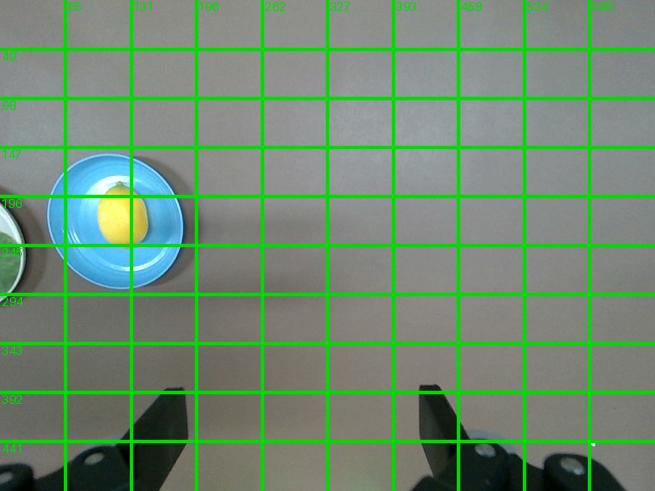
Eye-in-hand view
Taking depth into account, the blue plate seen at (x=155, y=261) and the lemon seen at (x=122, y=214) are 9 cm apart.
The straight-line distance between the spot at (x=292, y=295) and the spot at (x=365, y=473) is 34 cm.
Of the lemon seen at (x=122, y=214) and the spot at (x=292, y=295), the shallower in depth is the lemon seen at (x=122, y=214).
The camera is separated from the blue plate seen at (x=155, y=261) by 59 cm.
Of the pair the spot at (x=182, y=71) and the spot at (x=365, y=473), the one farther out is the spot at (x=365, y=473).
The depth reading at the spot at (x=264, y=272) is 61 cm.
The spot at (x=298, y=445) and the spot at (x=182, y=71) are 61 cm apart.
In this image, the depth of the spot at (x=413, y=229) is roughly 59 cm.
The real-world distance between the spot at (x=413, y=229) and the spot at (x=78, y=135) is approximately 51 cm.
